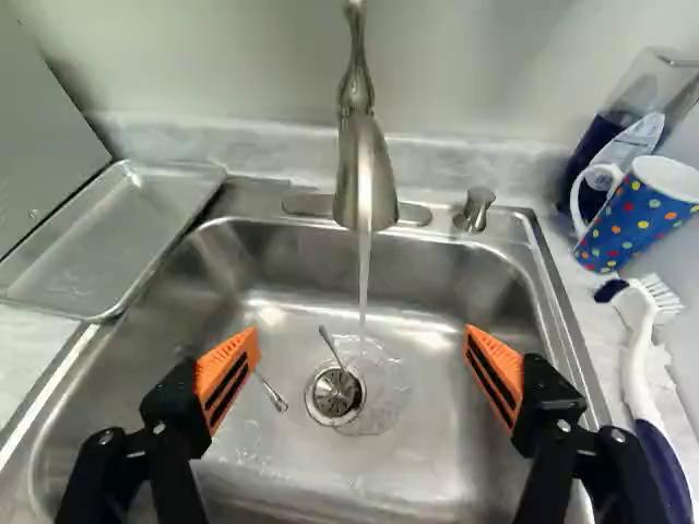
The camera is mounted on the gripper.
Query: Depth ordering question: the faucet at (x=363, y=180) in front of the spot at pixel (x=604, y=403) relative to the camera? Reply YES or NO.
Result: YES
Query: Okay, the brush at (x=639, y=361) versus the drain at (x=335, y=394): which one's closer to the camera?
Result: brush
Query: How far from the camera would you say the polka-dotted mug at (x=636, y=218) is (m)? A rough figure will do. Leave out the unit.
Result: 0.30
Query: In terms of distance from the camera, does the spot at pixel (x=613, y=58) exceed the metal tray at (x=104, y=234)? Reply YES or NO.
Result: NO
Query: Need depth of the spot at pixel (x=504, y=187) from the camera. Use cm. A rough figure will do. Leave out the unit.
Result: 47
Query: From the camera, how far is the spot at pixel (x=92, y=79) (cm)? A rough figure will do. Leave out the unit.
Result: 44
